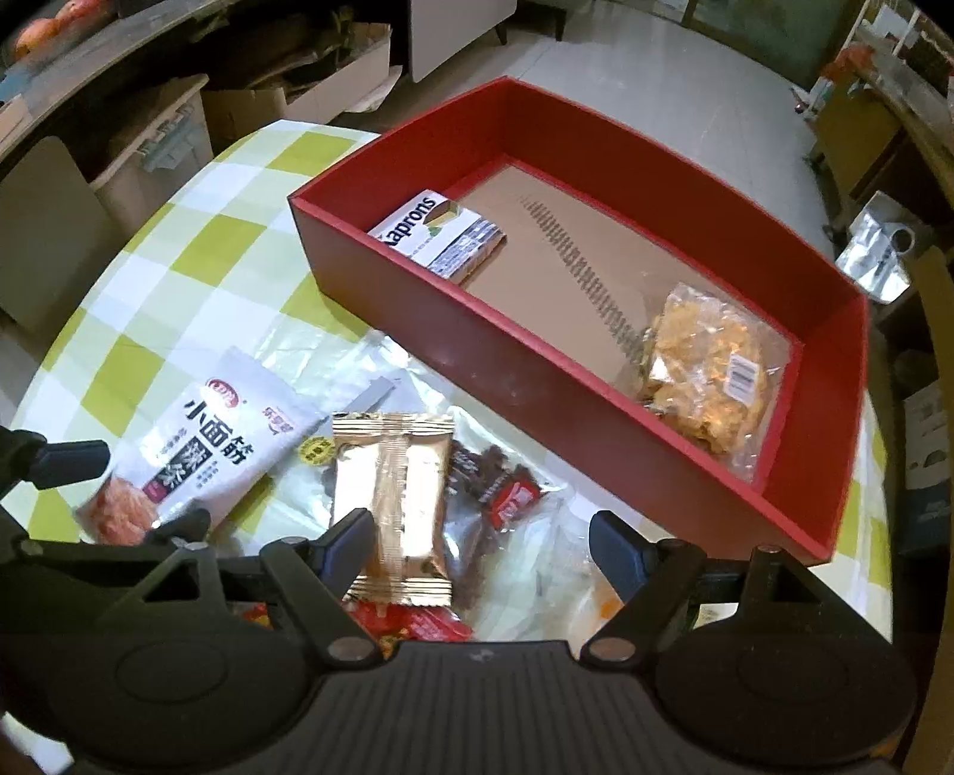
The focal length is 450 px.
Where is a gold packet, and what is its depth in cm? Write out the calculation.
Location: (392, 458)
Opposite edges: (332, 508), (443, 510)
Size in the image = √((443 - 332)² + (510 - 508)²) = 111 px
True size ≈ 4.2 cm
Depth = focal length · true size / size in the image = 450 · 4.2 / 111 = 17.0 cm
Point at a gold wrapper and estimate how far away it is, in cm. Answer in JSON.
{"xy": [703, 380], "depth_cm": 19.4}
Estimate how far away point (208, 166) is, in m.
0.283
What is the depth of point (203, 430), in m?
0.177
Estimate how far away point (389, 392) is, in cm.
21.4
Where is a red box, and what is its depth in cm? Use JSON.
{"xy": [505, 122], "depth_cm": 26.7}
